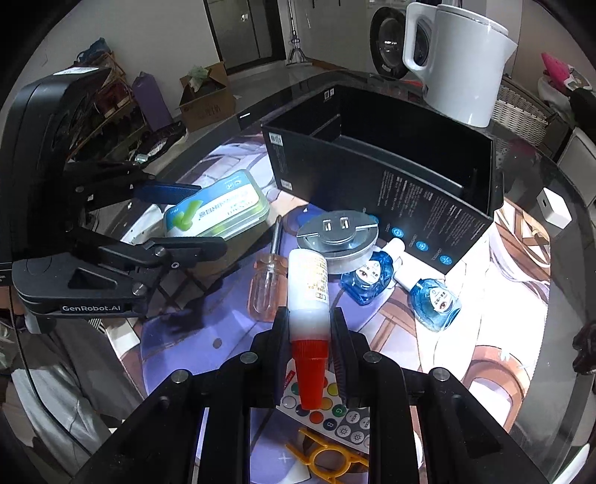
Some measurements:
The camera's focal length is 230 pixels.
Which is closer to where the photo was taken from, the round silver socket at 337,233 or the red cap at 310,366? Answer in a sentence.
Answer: That's the red cap.
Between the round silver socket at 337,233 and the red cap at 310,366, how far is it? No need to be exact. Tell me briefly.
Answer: Around 4 inches, point to point.
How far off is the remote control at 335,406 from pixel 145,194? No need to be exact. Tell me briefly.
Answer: 8 inches
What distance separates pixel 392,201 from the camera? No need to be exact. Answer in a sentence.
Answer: I'd estimate 6 inches.
